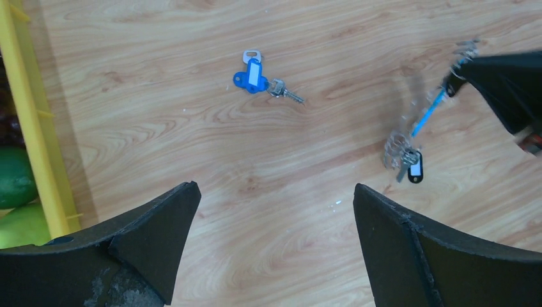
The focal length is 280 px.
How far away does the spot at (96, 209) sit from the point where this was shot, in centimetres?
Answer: 34.0
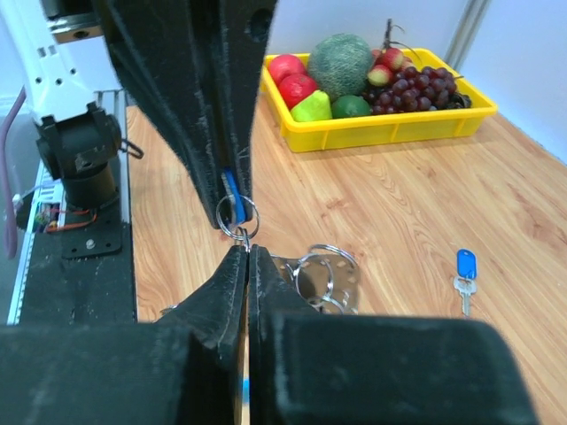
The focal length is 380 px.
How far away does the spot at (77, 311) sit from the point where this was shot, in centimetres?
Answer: 38.9
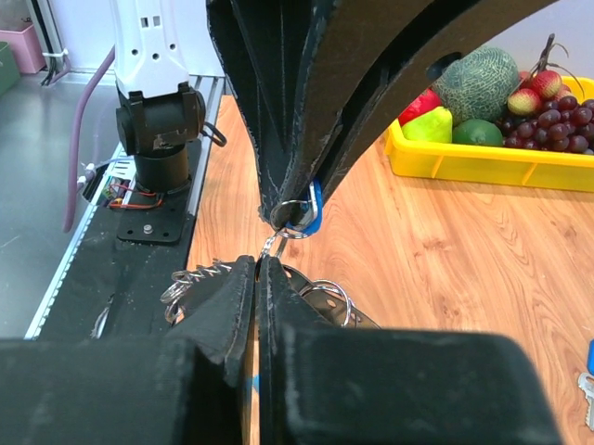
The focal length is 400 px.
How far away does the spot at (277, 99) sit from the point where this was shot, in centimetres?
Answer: 12.0
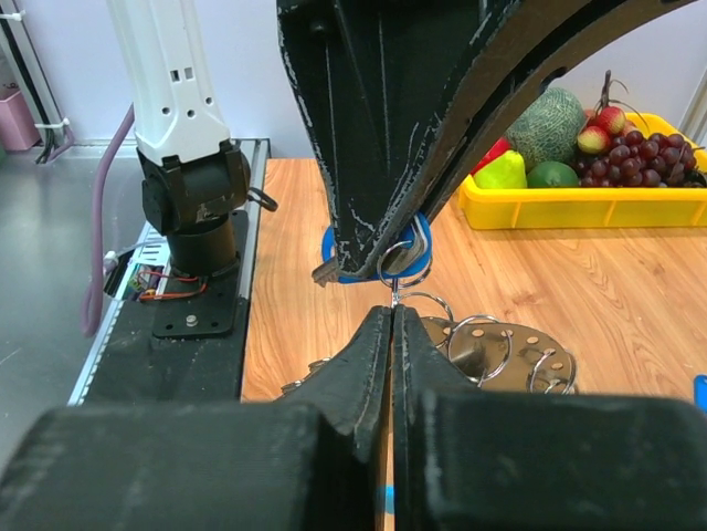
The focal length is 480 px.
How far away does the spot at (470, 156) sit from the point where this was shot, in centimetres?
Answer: 12.6
